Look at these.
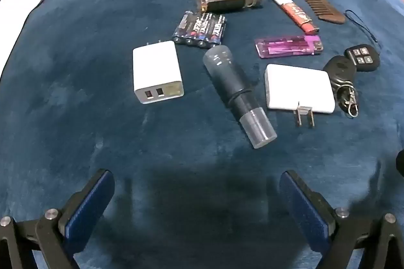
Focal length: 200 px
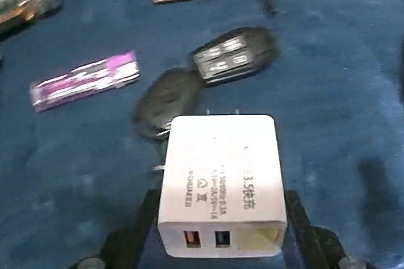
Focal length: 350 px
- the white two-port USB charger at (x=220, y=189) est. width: 1.5 inches
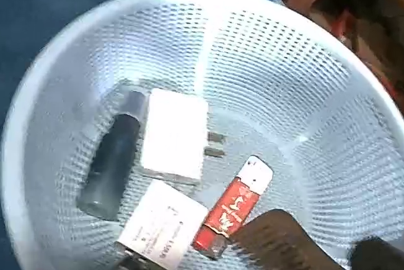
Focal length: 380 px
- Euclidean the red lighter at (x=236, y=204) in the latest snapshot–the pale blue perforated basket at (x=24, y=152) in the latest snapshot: 5.6 inches
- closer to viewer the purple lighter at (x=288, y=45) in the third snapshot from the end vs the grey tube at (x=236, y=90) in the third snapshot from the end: The grey tube
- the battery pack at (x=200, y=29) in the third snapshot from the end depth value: 7.6 inches
